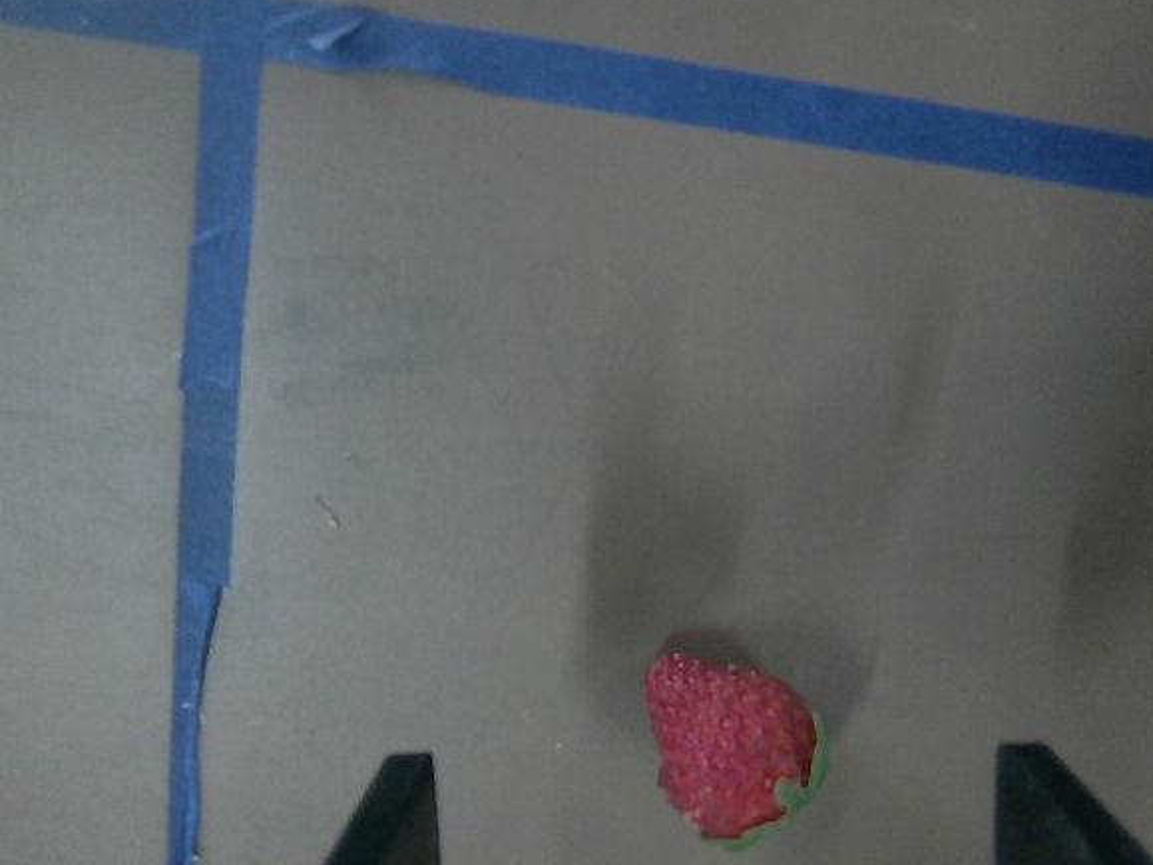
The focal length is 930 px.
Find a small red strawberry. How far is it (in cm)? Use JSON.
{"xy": [737, 734], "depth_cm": 16.6}
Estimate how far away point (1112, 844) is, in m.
0.114
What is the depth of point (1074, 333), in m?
0.172
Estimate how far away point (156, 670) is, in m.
0.183
